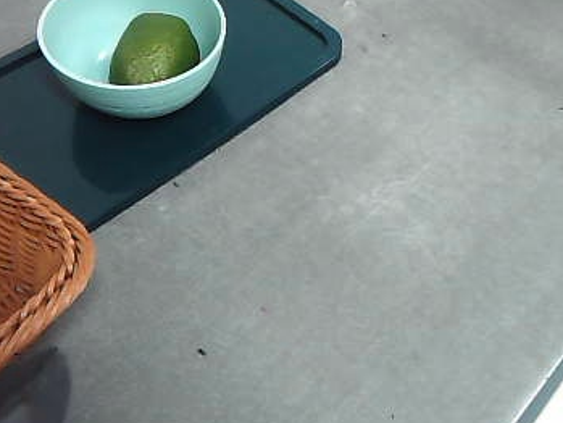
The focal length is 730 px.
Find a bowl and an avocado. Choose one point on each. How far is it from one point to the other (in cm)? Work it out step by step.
Bowl: at (81, 16), depth ≈ 51.7 cm
Avocado: at (155, 46), depth ≈ 50.8 cm
Offset across the image ≈ 5.8 cm
Depth offset = 51.7 - 50.8 = 0.9 cm
Distance = √(offset across the image² + depth offset²) = √(5.8² + 0.9²) = 5.9 cm
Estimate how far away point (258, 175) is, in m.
0.497
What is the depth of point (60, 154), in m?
0.491
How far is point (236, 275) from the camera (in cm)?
44.8
